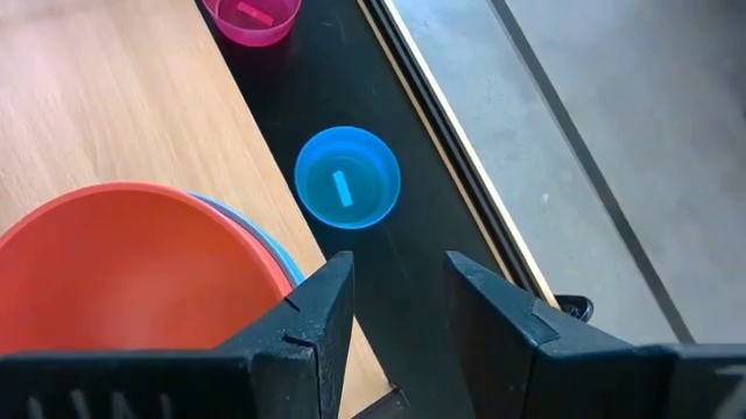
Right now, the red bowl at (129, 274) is 15 cm from the gripper tips.
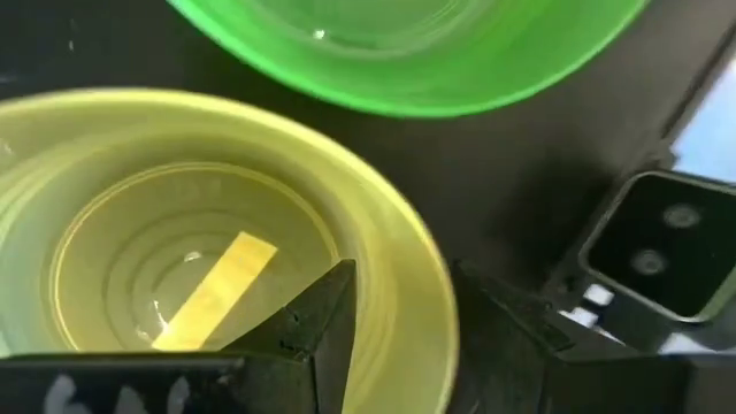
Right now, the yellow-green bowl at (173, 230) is 7 cm from the gripper tips.
